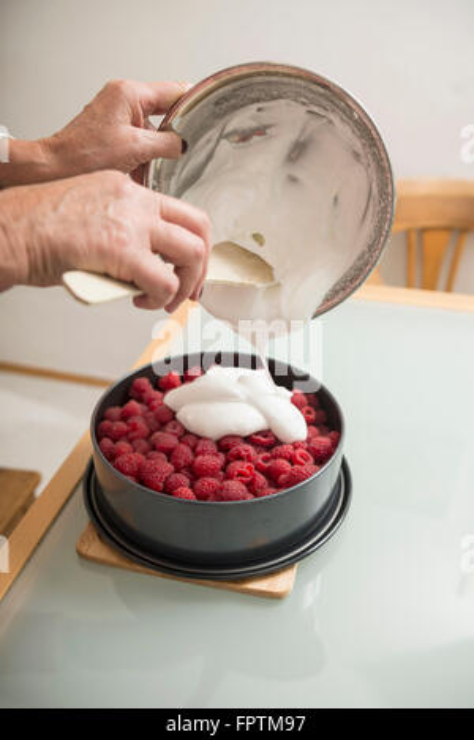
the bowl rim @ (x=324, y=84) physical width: 22 cm
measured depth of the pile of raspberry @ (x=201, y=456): 93 cm
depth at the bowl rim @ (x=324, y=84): 86 cm
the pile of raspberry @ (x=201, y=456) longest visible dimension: 22 cm
